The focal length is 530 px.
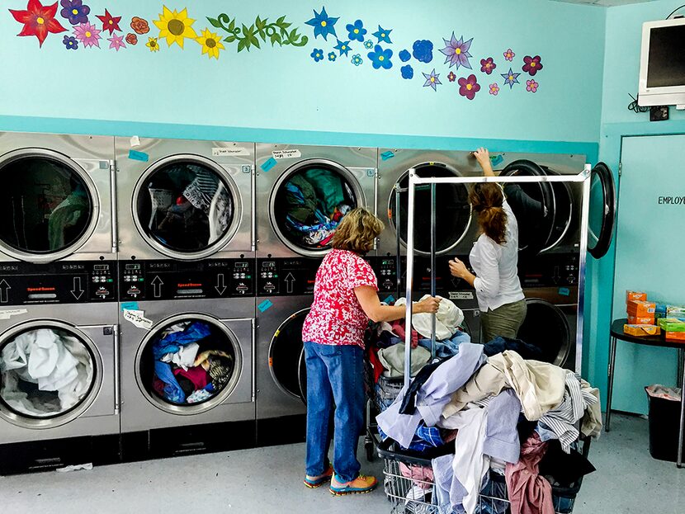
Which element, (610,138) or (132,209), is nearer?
(132,209)

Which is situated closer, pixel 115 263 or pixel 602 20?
pixel 115 263

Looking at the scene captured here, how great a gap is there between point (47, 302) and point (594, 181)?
3788 millimetres

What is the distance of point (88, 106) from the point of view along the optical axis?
3262 millimetres

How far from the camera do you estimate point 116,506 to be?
2.70 metres

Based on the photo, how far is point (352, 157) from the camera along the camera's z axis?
3393 millimetres

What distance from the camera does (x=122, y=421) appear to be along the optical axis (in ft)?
10.2

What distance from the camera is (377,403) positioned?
2.64m

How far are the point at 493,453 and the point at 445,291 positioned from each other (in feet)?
6.72

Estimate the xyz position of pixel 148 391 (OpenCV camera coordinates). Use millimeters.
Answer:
(-1143, 791, 3143)

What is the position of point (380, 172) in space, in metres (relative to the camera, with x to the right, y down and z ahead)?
(0.25, -0.55, 3.45)

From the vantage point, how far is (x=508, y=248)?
10.3ft

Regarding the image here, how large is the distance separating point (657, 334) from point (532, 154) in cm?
146

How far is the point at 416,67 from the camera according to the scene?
3.85 metres

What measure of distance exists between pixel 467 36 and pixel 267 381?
284 centimetres

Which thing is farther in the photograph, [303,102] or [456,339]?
[303,102]

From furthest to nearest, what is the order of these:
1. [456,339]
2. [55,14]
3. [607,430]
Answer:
[607,430] → [55,14] → [456,339]

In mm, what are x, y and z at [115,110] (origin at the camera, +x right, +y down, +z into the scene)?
(-1403, -910, 3309)

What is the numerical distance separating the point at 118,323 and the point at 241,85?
1.69m

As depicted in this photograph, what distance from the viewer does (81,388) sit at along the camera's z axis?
121 inches

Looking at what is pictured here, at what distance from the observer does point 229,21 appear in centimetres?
342

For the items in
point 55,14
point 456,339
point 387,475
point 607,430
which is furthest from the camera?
point 607,430

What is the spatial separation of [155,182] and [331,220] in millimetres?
1107
